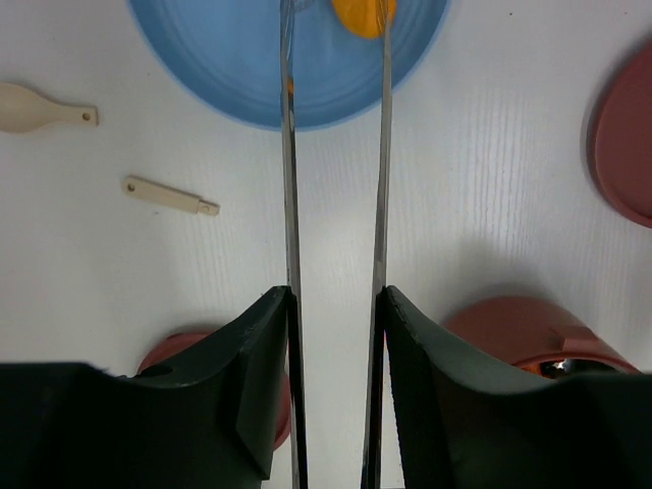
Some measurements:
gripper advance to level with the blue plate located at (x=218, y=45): 18.7 centimeters
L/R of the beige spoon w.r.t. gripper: Left
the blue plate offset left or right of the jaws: Left 7.7 centimeters
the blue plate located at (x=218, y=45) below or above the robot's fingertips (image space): Above
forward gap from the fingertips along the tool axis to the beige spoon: 16.4 centimeters
